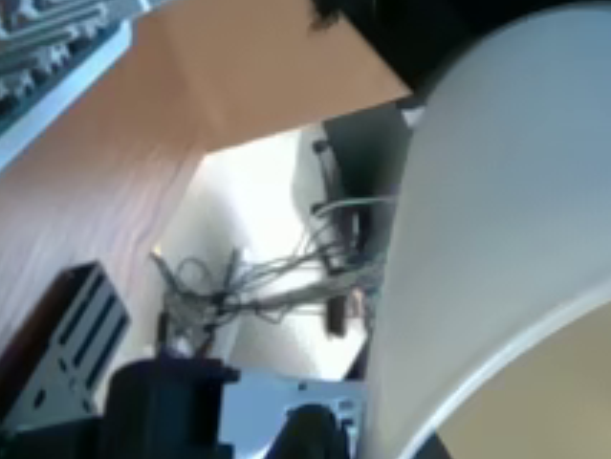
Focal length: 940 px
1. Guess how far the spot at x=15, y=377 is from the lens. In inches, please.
24.1in
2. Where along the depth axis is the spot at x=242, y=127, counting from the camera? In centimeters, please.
104.7cm
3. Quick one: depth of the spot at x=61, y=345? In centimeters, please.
65.4cm
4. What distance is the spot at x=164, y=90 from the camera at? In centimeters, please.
95.5cm
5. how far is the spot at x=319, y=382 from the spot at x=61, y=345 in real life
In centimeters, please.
22.4cm
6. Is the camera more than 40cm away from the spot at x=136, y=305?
yes
